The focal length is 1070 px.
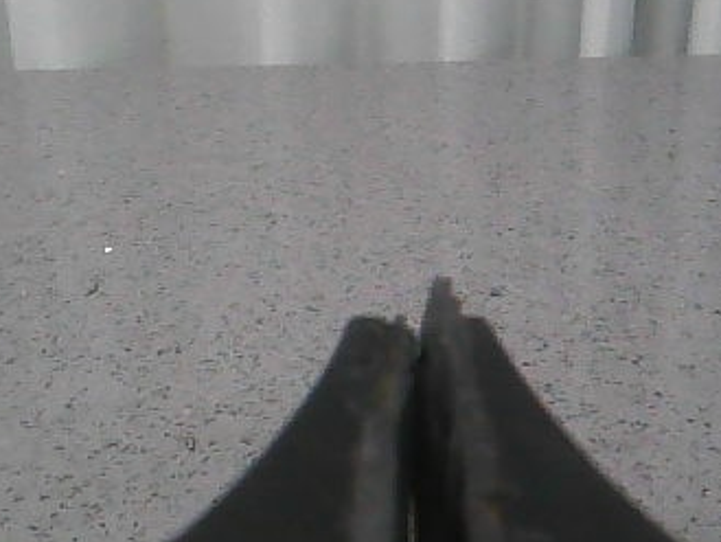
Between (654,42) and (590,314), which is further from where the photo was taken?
(654,42)

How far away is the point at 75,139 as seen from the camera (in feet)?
2.15

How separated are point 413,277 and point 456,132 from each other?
183 millimetres

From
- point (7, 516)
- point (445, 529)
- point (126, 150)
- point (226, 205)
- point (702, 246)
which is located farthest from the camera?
point (126, 150)

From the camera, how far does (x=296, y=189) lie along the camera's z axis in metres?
0.59

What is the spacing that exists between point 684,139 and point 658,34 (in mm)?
192

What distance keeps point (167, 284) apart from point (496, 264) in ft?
0.50

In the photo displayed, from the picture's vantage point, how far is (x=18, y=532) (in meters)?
0.37

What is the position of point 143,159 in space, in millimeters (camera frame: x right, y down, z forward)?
(-125, -65, 628)

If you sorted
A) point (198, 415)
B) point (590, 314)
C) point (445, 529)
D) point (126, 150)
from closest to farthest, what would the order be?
point (445, 529), point (198, 415), point (590, 314), point (126, 150)

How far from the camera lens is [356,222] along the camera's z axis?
0.55 meters

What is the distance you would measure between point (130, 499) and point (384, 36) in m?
0.50

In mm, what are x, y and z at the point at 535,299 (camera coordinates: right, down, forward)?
(78, 13, 482)

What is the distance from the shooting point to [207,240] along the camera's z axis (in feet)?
1.77

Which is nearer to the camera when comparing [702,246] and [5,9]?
[702,246]

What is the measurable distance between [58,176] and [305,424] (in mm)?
542

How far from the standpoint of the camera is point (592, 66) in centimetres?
76.6

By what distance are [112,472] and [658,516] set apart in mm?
186

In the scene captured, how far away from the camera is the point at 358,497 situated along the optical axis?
0.08 metres

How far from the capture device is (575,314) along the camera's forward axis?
47.0 centimetres

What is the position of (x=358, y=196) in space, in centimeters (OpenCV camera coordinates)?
(-0.1, -4.0, 57.9)

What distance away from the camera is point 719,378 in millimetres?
427

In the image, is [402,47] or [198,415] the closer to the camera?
[198,415]
